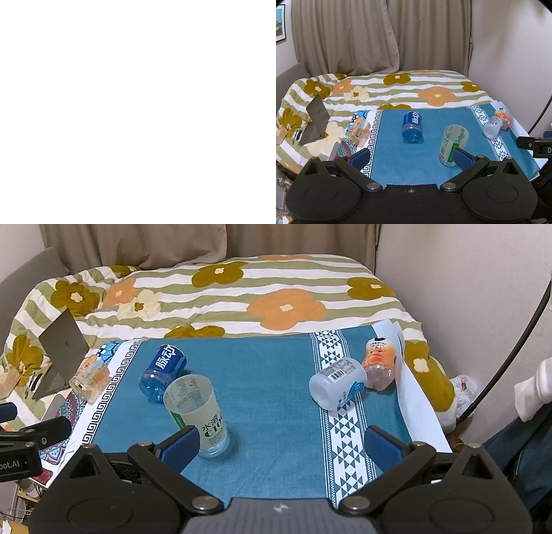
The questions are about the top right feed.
Estimate how far from the lens the blue cup at pixel column 412, row 126 is.
A. 702 mm B. 376 mm

B

What's the spatial distance between the flowered striped quilt at pixel column 396, row 89 and the surface at column 516, row 116?
A. 1030 mm B. 726 mm

A

Is the wall at pixel column 508, row 51 more in the foreground than the orange cup at pixel column 503, row 118?
A. Yes B. No

B

the depth at the green label at pixel column 452, row 145?
A. 161 mm B. 281 mm

B

Distance from camera: which is greater, the flowered striped quilt at pixel column 396, row 89 or the blue cloth at pixel column 396, row 154?
A. the blue cloth B. the flowered striped quilt

B

Tell me the distance from the camera to the white cup at pixel column 492, row 127.
A. 748 mm B. 372 mm C. 185 mm D. 92 mm

B

